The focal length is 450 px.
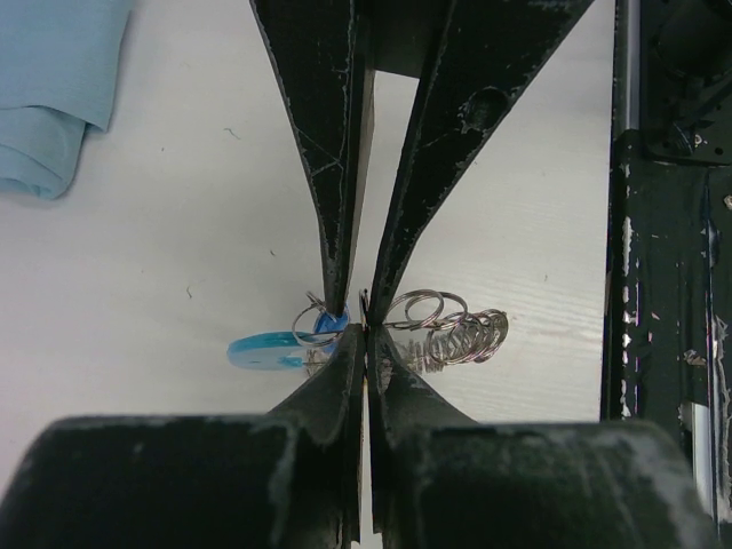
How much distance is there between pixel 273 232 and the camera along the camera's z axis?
13.52 inches

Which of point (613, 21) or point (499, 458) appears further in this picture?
point (613, 21)

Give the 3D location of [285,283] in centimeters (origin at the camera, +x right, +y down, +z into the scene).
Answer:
(-6.5, 0.7, 33.3)

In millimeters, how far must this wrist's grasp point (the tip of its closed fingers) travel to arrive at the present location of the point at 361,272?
187

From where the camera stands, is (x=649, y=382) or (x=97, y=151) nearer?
(x=649, y=382)

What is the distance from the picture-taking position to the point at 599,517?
0.095 ft

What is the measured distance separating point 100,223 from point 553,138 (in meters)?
0.367

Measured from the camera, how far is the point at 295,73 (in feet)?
0.278

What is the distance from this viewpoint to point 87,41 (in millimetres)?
345

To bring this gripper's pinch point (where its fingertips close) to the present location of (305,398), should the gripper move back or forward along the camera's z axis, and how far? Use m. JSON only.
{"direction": "back", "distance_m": 0.064}

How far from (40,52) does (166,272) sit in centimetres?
19.6

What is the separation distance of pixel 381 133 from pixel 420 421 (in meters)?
0.321

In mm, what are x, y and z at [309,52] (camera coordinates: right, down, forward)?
(-12, -40, 81)

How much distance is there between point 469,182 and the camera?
0.351 metres

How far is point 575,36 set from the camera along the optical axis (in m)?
0.385

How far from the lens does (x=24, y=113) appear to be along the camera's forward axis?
0.325 meters

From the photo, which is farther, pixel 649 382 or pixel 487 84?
pixel 649 382

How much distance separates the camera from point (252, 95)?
0.374m

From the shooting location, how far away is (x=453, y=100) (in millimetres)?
84

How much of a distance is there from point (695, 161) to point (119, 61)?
484mm

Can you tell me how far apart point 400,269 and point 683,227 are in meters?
0.313

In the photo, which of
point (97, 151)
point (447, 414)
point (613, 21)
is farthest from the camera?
point (613, 21)

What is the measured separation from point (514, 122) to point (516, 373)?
0.658 feet

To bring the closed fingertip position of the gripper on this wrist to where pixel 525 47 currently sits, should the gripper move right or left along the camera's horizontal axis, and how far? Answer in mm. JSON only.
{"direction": "right", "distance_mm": 27}

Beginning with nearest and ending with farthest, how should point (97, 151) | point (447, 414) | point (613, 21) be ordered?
point (447, 414), point (97, 151), point (613, 21)

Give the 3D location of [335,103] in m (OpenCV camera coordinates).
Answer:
(-0.008, -0.034, 0.089)

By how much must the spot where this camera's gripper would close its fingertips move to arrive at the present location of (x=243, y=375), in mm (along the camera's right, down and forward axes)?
(-90, 53, 168)
